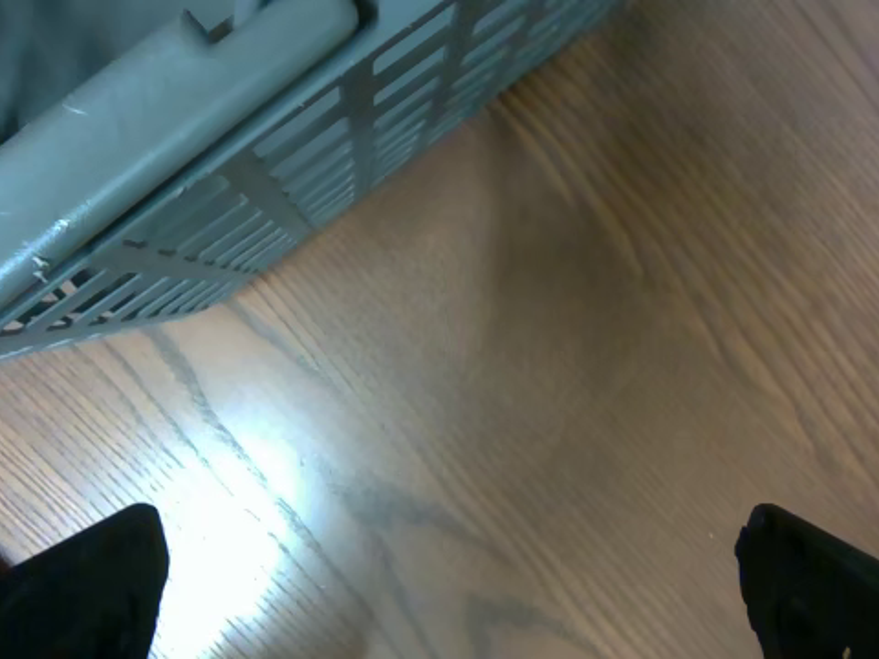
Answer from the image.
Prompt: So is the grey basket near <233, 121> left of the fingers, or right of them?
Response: The grey basket near <233, 121>? left.

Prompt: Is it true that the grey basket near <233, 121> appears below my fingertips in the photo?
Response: No.

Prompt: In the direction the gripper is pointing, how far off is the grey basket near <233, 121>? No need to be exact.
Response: Looks like 5 centimeters.

